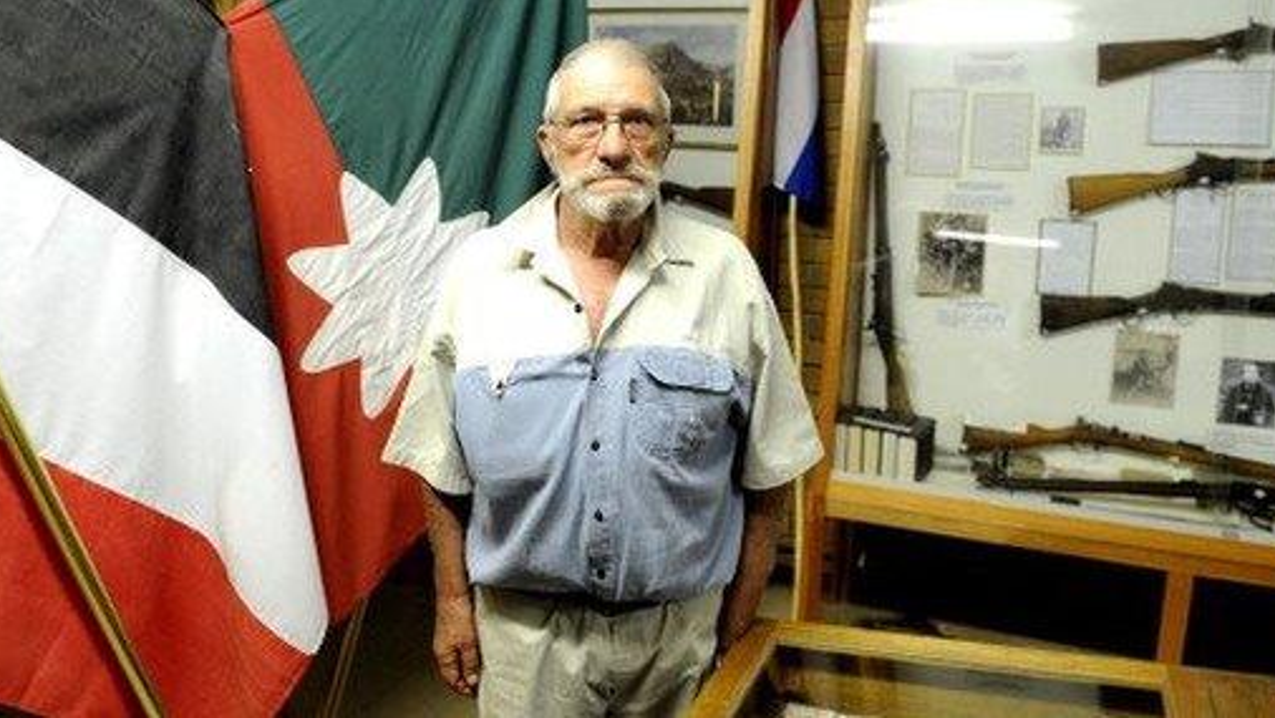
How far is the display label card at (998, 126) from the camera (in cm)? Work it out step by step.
Edge pixels: (1001, 92), (1001, 170)
Real span ≈ 19.8 cm
Span in the image = 170 - 92 = 78 px
Focal length ≈ 1040 px
Distance from the camera = focal length * real span / span in the image = 1040 * 19.8 / 78 = 264.0 cm
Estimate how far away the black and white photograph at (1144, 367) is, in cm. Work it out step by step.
Edge pixels: (1143, 329), (1143, 406)
Real span ≈ 18.8 cm
Span in the image = 406 - 329 = 77 px
Distance from the camera = focal length * real span / span in the image = 1040 * 18.8 / 77 = 253.9 cm
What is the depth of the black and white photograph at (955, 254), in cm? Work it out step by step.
Edge pixels: (949, 212), (949, 297)
Real span ≈ 22.1 cm
Span in the image = 297 - 212 = 85 px
Distance from the camera = focal length * real span / span in the image = 1040 * 22.1 / 85 = 270.4 cm
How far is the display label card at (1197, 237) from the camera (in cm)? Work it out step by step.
Edge pixels: (1201, 188), (1193, 285)
Real span ≈ 22.8 cm
Span in the image = sqrt((1201 - 1193)^2 + (285 - 188)^2) = 97 px
Distance from the camera = focal length * real span / span in the image = 1040 * 22.8 / 97 = 244.5 cm
